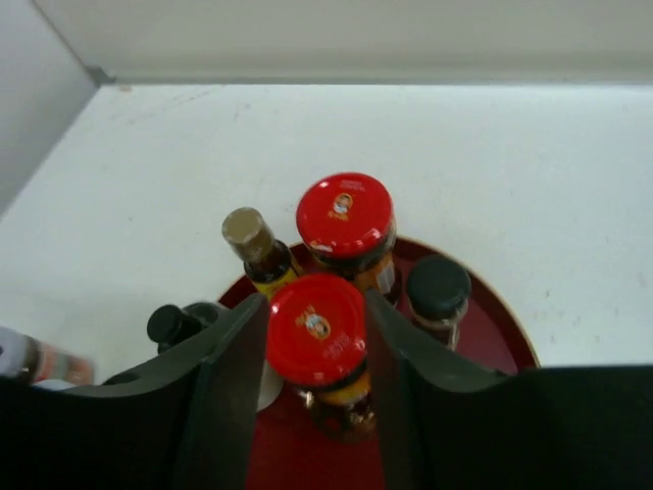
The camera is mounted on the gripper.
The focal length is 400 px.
| side offset from the jaws to the tray located at [489, 338] | 14.1 cm right. |
| the tray located at [489, 338] along-axis distance ahead of gripper | 7.6 cm. |
| fingertips → the red-capped jar located at [317, 320] | 8.5 cm. |
